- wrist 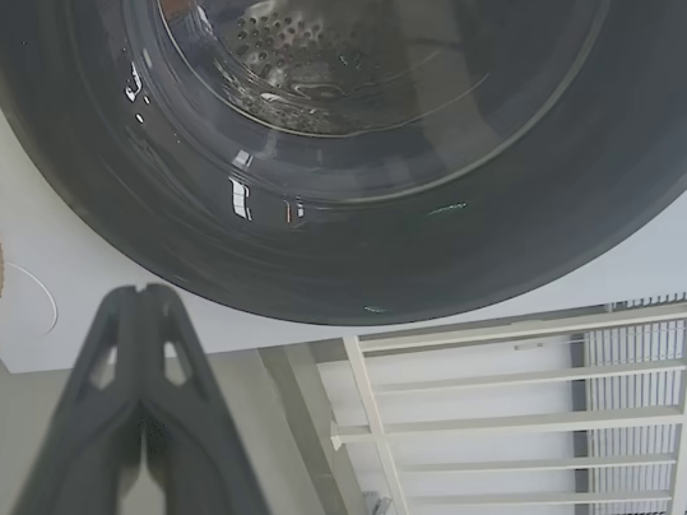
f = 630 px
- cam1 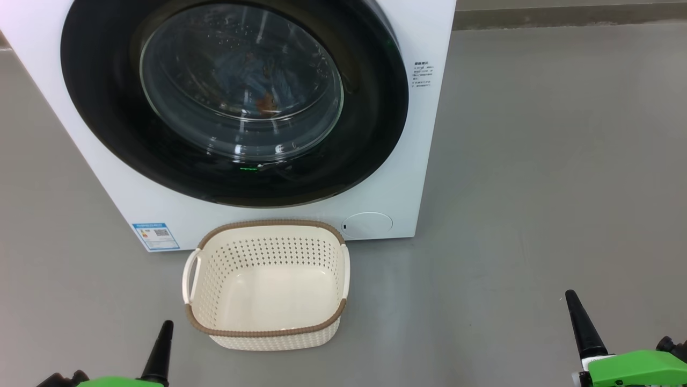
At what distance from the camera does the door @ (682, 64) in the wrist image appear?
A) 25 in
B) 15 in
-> B
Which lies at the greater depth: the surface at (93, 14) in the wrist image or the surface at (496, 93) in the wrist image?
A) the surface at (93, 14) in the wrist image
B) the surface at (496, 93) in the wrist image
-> B
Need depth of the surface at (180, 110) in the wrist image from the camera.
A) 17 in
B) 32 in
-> A
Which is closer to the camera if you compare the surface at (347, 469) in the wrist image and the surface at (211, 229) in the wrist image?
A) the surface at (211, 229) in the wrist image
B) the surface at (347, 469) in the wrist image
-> A
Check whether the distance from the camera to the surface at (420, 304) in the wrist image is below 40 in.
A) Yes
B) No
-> A
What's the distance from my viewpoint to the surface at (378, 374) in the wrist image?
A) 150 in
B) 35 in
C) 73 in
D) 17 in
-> C
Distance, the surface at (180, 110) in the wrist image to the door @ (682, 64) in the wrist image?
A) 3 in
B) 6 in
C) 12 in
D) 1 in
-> C
